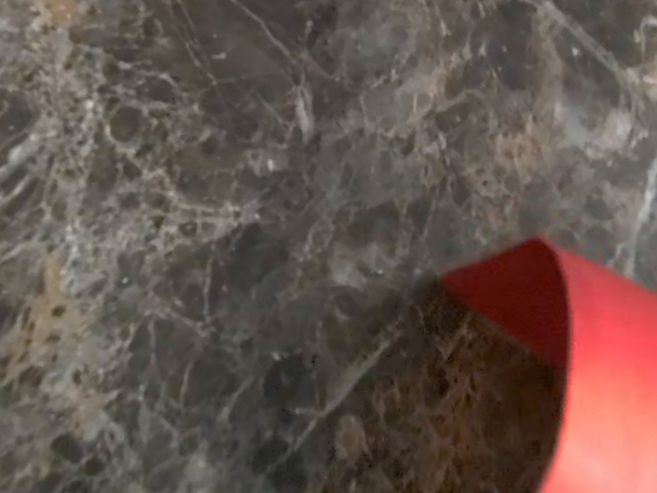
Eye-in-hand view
pixel (x=10, y=450) depth (from camera) - 12 cm
pixel (x=371, y=489) depth (from camera) - 14 cm
pixel (x=577, y=246) depth (from camera) - 17 cm
pixel (x=443, y=466) depth (from camera) - 14 cm
